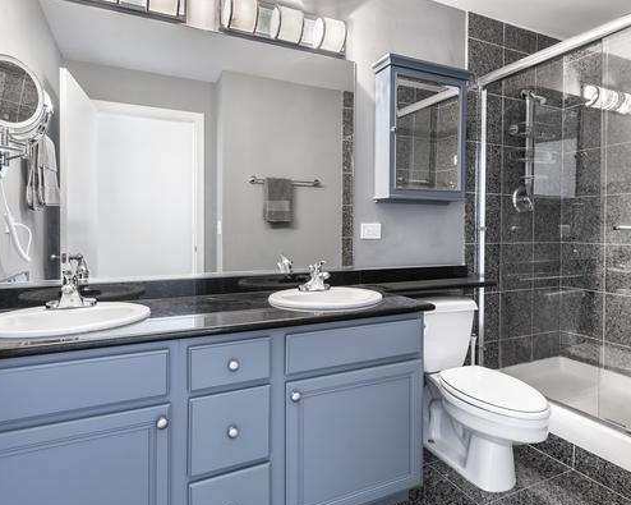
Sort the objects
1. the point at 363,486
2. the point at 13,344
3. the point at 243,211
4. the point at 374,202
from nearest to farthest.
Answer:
the point at 13,344, the point at 363,486, the point at 243,211, the point at 374,202

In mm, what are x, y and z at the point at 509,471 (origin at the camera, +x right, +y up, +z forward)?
(836, -945, 1760)

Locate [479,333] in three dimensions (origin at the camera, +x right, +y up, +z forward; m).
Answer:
(1.00, -0.49, 2.51)

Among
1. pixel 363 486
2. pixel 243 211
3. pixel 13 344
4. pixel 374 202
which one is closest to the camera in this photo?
pixel 13 344

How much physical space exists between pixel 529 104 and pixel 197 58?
6.33 feet

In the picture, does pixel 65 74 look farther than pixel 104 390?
Yes

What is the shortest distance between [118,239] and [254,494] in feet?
3.60

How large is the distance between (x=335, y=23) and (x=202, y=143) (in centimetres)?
96

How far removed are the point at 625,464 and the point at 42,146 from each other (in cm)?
263

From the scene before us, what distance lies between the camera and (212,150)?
1.82 m

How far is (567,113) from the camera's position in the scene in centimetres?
252

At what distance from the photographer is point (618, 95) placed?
7.68ft

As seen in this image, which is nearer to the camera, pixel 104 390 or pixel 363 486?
pixel 104 390

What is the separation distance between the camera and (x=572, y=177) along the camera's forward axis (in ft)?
8.35

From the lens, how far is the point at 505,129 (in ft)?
8.44

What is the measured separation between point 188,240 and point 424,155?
4.41 ft

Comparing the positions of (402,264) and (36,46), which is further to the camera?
(402,264)

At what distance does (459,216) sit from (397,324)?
3.95 ft

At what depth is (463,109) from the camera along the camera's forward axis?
7.73 feet

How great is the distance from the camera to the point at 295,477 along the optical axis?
4.46 ft

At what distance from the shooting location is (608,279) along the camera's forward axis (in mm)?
2481

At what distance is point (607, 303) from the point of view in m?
2.49

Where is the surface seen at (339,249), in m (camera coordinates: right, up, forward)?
(0.12, 0.01, 2.11)
